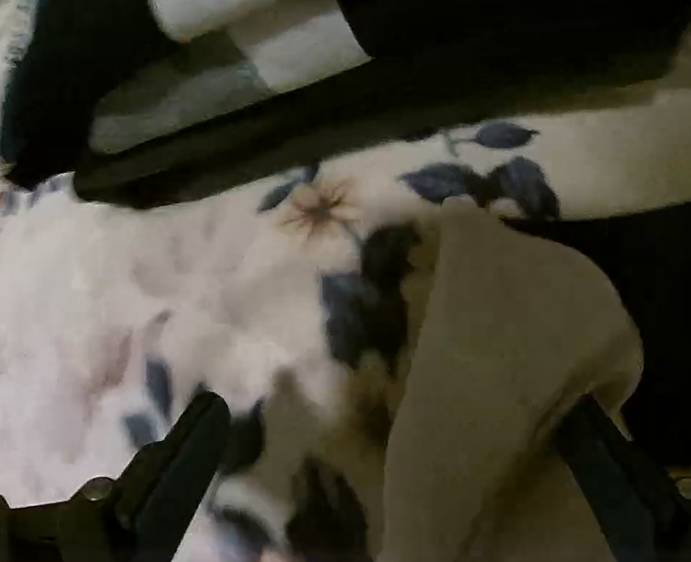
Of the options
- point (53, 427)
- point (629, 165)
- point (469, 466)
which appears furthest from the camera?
point (53, 427)

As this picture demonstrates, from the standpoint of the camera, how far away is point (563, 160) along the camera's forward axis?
0.139 metres

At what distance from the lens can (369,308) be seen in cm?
14.0

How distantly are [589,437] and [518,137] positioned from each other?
4.23 inches

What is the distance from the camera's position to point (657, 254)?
121 millimetres

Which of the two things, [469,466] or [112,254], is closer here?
[469,466]

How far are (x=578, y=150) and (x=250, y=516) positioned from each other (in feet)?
0.547

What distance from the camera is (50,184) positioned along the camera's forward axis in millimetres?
207

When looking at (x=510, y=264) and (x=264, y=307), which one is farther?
(x=264, y=307)

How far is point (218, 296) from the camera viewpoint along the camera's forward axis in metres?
0.155

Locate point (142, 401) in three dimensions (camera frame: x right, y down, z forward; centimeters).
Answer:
(-7.6, 4.4, 14.9)

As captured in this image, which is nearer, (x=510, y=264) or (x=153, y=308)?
(x=510, y=264)

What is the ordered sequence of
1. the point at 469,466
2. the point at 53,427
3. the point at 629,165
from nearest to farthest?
the point at 469,466, the point at 629,165, the point at 53,427

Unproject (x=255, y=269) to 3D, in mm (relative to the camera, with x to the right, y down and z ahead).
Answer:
(-32, -4, 155)

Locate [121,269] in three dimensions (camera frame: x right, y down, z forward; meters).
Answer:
(-0.095, -0.004, 0.172)

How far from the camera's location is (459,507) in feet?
0.321

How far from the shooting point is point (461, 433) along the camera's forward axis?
103 mm

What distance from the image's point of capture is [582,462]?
0.086 meters

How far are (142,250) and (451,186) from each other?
0.125 metres

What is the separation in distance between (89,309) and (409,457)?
0.474 feet

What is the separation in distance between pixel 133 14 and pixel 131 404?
0.130 meters

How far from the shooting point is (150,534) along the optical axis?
70 mm

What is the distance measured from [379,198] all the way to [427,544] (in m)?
0.110
